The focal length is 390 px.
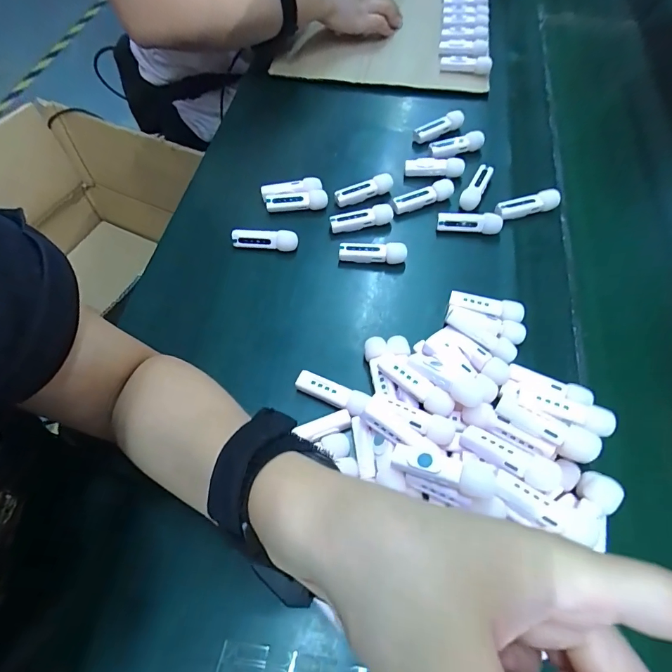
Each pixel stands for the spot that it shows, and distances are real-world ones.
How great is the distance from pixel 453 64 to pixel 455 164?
20.2 cm

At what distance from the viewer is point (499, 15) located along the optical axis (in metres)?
0.601

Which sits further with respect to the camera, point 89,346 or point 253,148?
point 253,148

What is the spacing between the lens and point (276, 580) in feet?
0.875

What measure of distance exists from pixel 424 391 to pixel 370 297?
4.50 inches

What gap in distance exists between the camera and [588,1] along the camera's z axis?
91.4 cm

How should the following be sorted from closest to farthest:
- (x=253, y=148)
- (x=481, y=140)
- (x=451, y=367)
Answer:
(x=451, y=367) → (x=481, y=140) → (x=253, y=148)

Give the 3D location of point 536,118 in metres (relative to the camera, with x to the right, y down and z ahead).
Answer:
(0.257, -0.279, 0.506)

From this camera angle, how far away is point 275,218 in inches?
16.85

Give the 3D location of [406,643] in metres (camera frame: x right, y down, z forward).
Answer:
(0.017, 0.075, 0.096)

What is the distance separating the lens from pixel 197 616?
25.3 centimetres

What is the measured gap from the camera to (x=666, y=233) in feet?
3.658

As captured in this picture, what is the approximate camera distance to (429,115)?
502 millimetres

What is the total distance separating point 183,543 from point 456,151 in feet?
1.553

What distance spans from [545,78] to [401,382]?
1.628 ft

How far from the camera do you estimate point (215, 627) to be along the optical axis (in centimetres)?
25.2

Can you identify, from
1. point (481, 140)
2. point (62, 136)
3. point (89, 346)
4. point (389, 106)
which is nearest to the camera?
point (89, 346)

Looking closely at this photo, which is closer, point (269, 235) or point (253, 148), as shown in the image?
point (269, 235)

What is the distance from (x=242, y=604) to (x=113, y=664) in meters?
0.076

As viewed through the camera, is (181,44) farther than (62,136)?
No

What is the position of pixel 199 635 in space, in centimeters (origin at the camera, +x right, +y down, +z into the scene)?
(-8.6, 18.9, 24.8)

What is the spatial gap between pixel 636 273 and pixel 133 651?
61.10 inches

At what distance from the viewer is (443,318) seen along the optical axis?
34.2 cm
